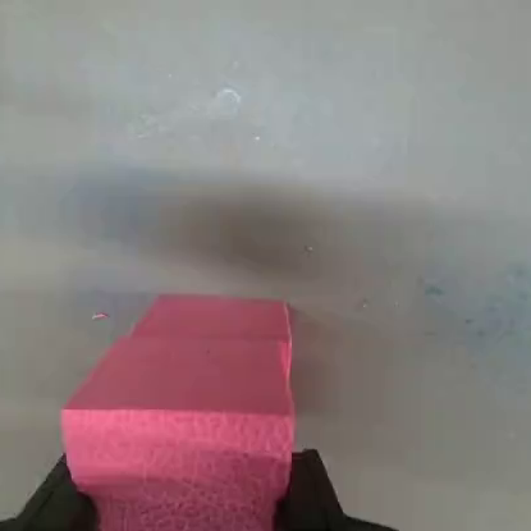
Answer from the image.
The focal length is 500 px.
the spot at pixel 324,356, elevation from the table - 0 mm
